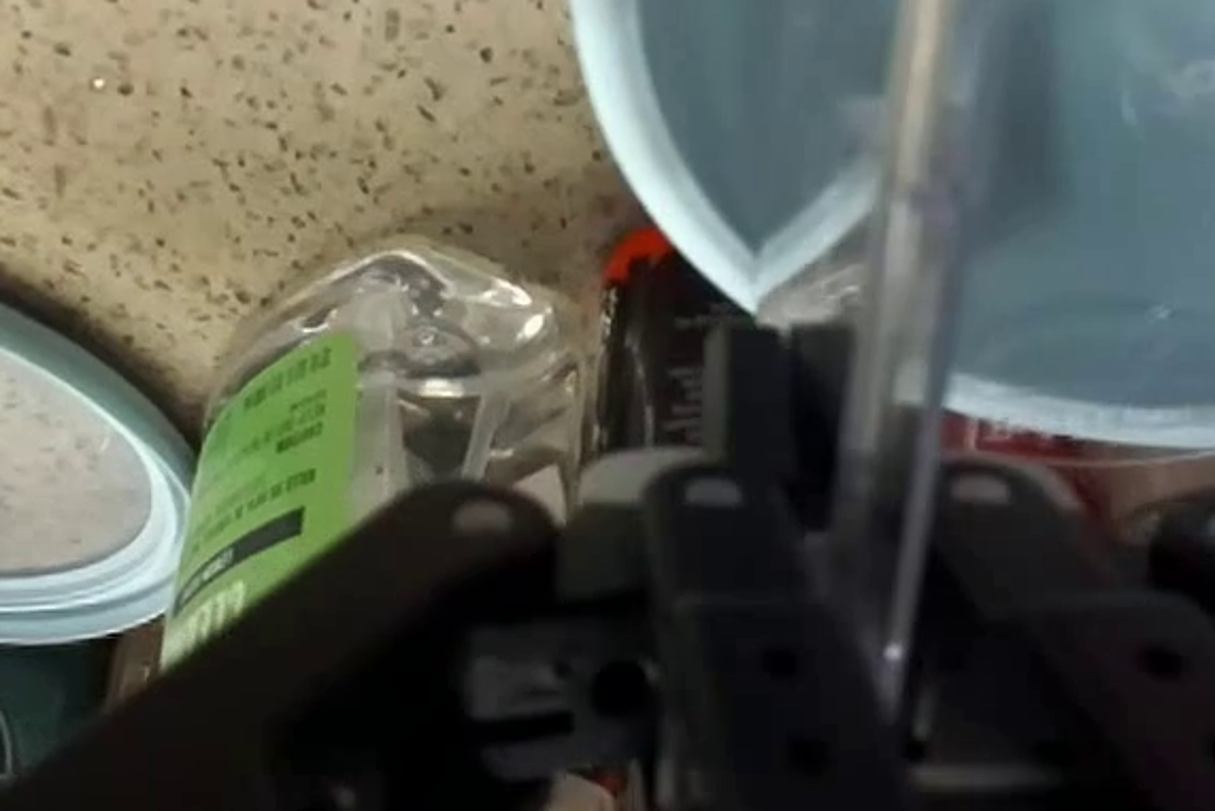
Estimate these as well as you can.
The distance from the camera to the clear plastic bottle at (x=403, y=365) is 32cm.
